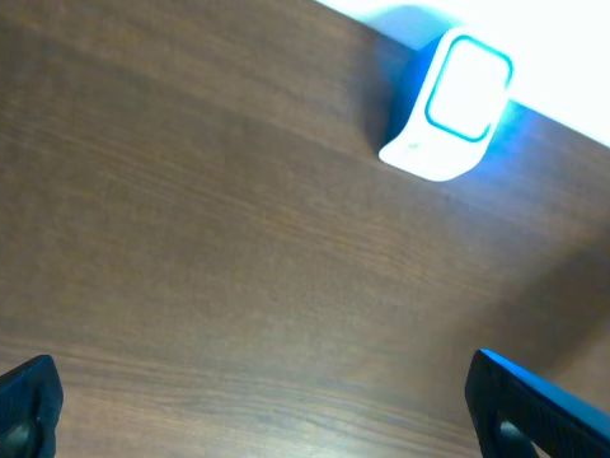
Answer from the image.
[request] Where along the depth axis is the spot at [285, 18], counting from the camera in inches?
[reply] It's 16.8 in away.
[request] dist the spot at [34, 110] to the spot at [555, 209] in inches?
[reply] About 23.2 in.
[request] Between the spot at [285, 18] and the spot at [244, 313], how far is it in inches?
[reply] Close to 11.9 in.
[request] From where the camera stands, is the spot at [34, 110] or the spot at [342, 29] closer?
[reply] the spot at [34, 110]
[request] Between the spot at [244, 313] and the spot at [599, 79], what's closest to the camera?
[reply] It looks like the spot at [244, 313] is nearer.
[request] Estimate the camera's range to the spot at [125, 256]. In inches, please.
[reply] The spot at [125, 256] sits about 13.6 in away.
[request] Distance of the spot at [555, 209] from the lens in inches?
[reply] 21.5 in from the camera.
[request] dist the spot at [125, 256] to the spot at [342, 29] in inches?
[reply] I get 12.9 in.
